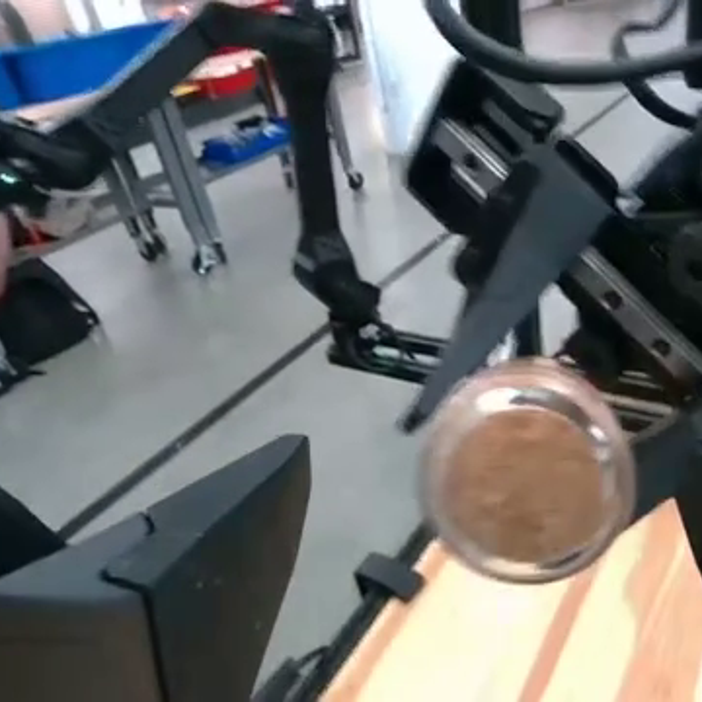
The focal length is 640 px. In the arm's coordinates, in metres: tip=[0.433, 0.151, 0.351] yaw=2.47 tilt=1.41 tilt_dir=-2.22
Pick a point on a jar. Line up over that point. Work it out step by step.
Jar: at (523, 478)
Going straight down, the gripper lands at: (496, 460)
Error right in the picture ≈ 0.005 m
Error up in the picture ≈ -0.003 m
Picture right, in the arm's axes = (cos(yaw), sin(yaw)) = (cos(2.47), sin(2.47)) = (-0.783, 0.622)
Picture up, in the arm's axes = (-sin(yaw), cos(yaw)) = (-0.622, -0.783)
Move = error right × picture right + error up × picture up = 0.005 × (-0.783, 0.622) + (-0.003) × (-0.622, -0.783) = (-0.002, 0.005) m
Goal = tip + move = (0.433, 0.151) + (-0.002, 0.005) = (0.431, 0.156) m
Distance to move = √((-0.002)² + 0.005²) = 0.005 m
Lined up already (within 0.02 m)? 0.005 < 0.02, so yes
